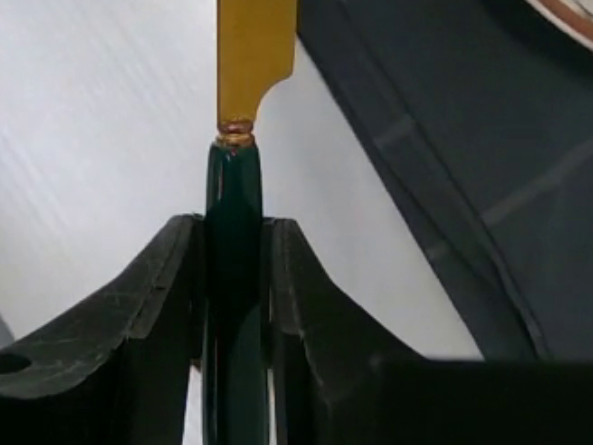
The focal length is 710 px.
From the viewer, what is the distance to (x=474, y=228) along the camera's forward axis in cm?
26.0

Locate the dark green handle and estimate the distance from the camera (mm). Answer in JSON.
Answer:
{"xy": [235, 330], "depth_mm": 89}

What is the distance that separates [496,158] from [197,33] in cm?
11.8

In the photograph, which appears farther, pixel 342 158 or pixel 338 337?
pixel 342 158

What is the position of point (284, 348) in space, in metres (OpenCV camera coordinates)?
(-0.001, 0.014, 0.085)

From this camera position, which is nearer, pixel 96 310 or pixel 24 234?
pixel 96 310

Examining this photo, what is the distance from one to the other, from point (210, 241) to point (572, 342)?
0.604ft

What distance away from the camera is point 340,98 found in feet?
0.85

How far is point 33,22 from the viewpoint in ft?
0.84

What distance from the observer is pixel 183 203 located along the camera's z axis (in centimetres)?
26.9

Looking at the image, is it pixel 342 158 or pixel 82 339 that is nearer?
pixel 82 339

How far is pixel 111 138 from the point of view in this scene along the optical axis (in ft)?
0.87

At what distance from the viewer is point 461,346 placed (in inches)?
10.96

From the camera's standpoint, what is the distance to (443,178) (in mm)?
258

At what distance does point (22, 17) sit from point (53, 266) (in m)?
0.10

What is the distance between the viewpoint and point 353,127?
0.26m

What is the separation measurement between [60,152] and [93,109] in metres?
0.02

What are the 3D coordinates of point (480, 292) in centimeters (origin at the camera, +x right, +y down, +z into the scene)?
(6.7, 2.5, 26.9)
